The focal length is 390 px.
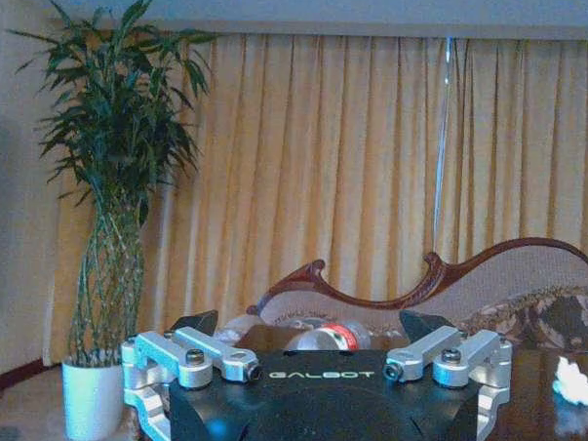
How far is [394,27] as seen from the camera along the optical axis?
2.346m

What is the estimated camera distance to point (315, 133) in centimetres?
249.4

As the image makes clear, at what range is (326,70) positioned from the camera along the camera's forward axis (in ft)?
8.255

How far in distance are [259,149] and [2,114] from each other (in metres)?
1.461

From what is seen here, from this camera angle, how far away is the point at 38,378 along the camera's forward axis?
234.8 centimetres

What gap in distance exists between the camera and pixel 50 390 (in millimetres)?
2195

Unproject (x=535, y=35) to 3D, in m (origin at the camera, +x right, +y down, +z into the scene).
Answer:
(1.469, -1.123, 2.348)

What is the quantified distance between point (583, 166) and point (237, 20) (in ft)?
7.535

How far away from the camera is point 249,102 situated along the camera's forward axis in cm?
254.1

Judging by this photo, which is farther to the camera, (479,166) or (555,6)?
(479,166)

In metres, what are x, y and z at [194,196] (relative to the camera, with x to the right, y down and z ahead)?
(-0.655, -0.157, 2.529)

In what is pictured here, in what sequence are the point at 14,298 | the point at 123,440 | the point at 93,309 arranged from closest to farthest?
the point at 123,440 → the point at 93,309 → the point at 14,298

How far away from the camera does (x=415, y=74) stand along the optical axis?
97.19 inches

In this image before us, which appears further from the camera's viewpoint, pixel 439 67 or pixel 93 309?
pixel 439 67

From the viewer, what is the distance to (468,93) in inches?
96.63

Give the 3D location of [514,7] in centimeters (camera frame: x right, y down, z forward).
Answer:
(116.7, -112.9, 205.0)

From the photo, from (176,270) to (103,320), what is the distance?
0.609 m

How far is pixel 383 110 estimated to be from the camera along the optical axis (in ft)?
8.090

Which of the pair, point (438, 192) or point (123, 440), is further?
point (438, 192)

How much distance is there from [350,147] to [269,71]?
0.739 m

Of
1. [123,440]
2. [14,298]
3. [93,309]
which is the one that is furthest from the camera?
[14,298]

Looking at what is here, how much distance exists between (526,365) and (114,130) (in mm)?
1777

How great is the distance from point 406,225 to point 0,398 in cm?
252.4
